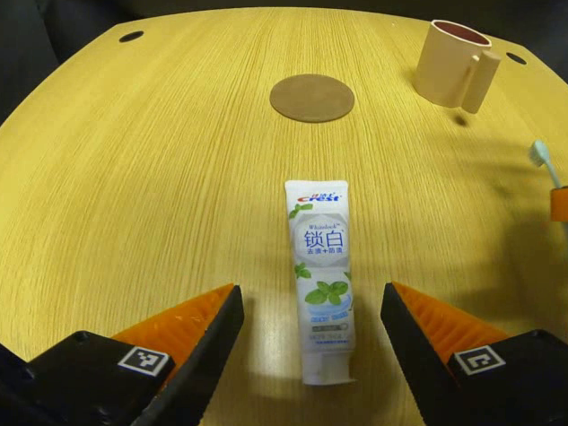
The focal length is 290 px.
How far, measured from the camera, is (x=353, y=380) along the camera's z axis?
143 millimetres

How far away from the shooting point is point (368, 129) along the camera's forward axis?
0.249m

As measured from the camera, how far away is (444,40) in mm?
204

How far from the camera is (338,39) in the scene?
0.362 metres

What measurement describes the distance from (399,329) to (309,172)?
0.152 m

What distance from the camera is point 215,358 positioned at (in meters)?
0.104

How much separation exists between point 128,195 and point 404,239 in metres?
0.221

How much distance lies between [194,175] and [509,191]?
0.283 meters

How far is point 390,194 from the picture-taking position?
8.32 inches

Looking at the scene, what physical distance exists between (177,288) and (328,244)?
106 millimetres

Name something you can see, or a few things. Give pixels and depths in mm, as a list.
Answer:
- white toothpaste tube (321, 279): 160 mm
- cup (456, 64): 216 mm
- wooden table (122, 189): 220 mm
- coaster (312, 98): 272 mm

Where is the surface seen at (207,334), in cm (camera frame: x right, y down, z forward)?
(-3.1, 5.6, 10.3)

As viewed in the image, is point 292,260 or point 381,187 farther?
point 381,187

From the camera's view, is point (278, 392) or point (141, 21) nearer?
point (278, 392)

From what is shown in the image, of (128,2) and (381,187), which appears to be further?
(128,2)

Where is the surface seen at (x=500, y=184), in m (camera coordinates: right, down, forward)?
(0.199, -0.024, 0.210)

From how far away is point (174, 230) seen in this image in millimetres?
201

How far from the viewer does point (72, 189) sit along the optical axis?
0.718 ft
